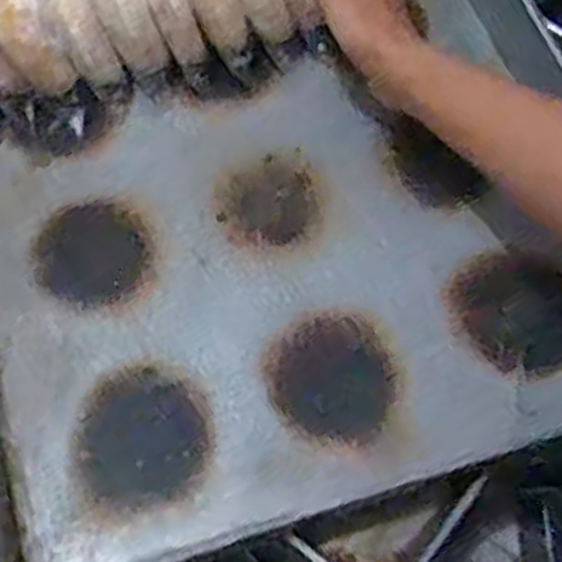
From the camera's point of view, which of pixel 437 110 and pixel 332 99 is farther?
pixel 332 99

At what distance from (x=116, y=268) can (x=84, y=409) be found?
0.093m

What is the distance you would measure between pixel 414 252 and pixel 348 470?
0.487 ft

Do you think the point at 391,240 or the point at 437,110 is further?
the point at 391,240

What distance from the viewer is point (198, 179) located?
1.863 ft

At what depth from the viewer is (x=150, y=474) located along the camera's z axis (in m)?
0.495

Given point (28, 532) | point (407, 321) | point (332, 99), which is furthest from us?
point (332, 99)

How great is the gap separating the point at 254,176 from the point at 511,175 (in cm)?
17.7

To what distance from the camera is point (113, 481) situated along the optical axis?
0.493 meters

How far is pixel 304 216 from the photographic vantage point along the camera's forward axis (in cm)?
56.4

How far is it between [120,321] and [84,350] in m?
0.028

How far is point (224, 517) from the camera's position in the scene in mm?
484

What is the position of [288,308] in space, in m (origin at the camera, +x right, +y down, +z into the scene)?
(0.005, 0.017, 0.539)

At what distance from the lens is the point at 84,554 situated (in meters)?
0.476

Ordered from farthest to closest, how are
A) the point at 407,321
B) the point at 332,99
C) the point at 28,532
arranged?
the point at 332,99
the point at 407,321
the point at 28,532

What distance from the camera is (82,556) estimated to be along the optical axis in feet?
1.561

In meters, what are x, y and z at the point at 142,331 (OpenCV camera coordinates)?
(-0.086, 0.031, 0.529)

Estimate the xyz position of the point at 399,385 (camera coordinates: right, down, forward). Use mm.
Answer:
(71, 62, 520)

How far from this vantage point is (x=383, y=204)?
57.7 cm

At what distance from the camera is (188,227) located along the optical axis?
0.556 metres

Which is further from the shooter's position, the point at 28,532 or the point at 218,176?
the point at 218,176

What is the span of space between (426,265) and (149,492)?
0.727 feet

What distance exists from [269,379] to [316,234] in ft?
0.339
